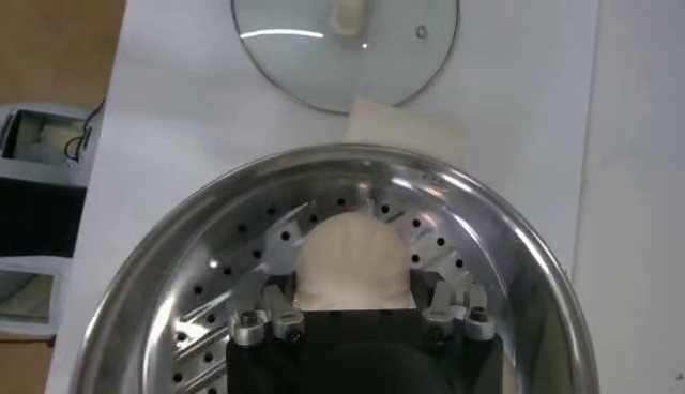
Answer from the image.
Which sits closer to the camera, the perforated tray at pixel 214,281 or the cream baozi at pixel 351,256, in this frame?
A) the cream baozi B) the perforated tray
-> A
Need the farther of the point at 335,105 and the point at 162,272 from the camera.
A) the point at 335,105 B) the point at 162,272
-> A
What's the camera depth reading for the point at 170,286?
A) 9.7 inches B) 5.8 inches
-> A
What's the distance to the point at 16,251 from the camera position?
A) 19.5 inches B) 29.5 inches C) 44.7 inches
-> B
